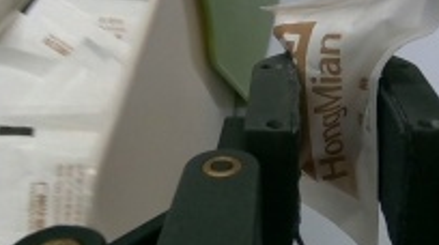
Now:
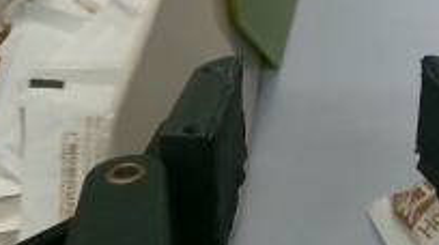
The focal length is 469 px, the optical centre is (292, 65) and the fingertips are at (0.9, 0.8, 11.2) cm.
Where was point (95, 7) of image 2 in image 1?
[66, 48]
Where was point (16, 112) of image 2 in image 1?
out of view
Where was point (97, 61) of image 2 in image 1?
[69, 105]
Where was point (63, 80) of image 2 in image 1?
[33, 126]
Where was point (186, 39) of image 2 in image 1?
[165, 81]
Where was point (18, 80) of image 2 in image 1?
out of view
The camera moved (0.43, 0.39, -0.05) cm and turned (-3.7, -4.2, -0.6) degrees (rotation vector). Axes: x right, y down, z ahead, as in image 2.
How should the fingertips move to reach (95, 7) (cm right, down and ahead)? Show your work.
In image 1: (66, 48)
Lens distortion: small
Without the rotation = (66, 48) rotated by (3.7, 4.2, 0.6) degrees = (106, 16)
Parallax in x = 106 − 95 = 11 px
Pixels from centre = 106 − 292 = -186 px
Depth = (focal length × move right − pixels from centre × move ahead) / parallax = (469 × 0.43 − (-186) × (-0.05)) / 11 = (201.67 − 9.3) / 11 = 192.37 / 11 = 17.5 cm
Right of the camera = (x − centre x) × depth / focal length = (95 − 292) × 17.5 / 469 = -7.4 cm
Down from the camera = (y − centre y) × depth / focal length = (7 − 65) × 17.5 / 469 = -2.2 cm
From the fingertips = (right, down, depth) − fingertips = (-7.4, -2.2, 17.5) − (0.9, 0.8, 11.2) = (-8.3, -3.0, 6.3) cm
Between the fingers? no
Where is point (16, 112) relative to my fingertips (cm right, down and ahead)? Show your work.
In image 1: out of view, so can't triangulate
Depth by eye ≈ 16.0 cm
Right of the camera = (x − centre x) × depth / focal length = (16 − 292) × 16.0 / 469 = -9.4 cm
Down from the camera = (y − centre y) × depth / focal length = (112 − 65) × 16.0 / 469 = 1.6 cm
From the fingertips = (right, down, depth) − fingertips = (-9.4, 1.6, 16.0) − (0.9, 0.8, 11.2) = (-10.3, 0.8, 4.8) cm
Between the fingers? no
